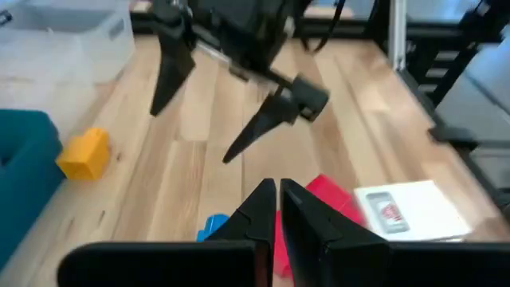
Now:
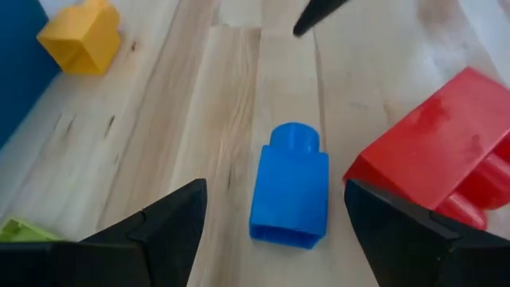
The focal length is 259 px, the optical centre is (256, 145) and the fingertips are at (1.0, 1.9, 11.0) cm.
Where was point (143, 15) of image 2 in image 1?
[125, 132]
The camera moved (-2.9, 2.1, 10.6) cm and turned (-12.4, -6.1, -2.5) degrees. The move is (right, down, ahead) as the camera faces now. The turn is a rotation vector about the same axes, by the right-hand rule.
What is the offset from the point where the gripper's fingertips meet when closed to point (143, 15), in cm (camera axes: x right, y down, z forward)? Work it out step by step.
In image 1: (125, 132)
Lens distortion: small
Corrected for the turn = (125, 132) rotated by (12.4, 6.1, 2.5) degrees = (156, 71)
Disparity in y = 71 - 15 = 56 px
Pixels from centre = 71 - 145 = -74 px
Depth = (focal length * move down - pixels from centre * move ahead) / disparity = (259 * 2.1 - (-74) * 10.6) / 56 = (543.9 - (-784.4)) / 56 = 1328.3 / 56 = 23.7 cm
Right of the camera ~ -10.6 cm
Down from the camera ~ -12.0 cm
Offset = (right, down, depth) - fingertips = (-10.6, -12.0, 23.7) - (1.0, 1.9, 11.0) = (-11.6, -13.9, 12.7) cm
Is that point where the fingertips would close? no
